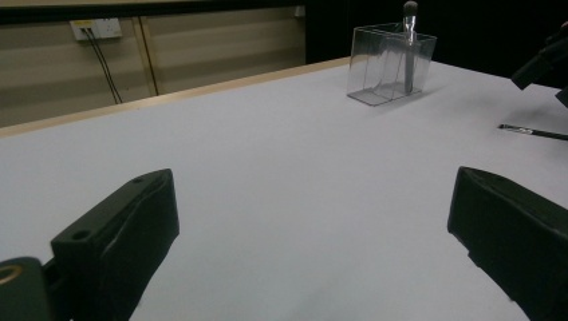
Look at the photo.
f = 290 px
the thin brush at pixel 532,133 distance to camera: 36 centimeters
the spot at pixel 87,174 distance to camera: 27 centimeters
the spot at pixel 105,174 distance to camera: 27 centimeters
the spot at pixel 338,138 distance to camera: 34 centimeters
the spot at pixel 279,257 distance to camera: 20 centimeters
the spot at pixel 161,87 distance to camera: 148 centimeters
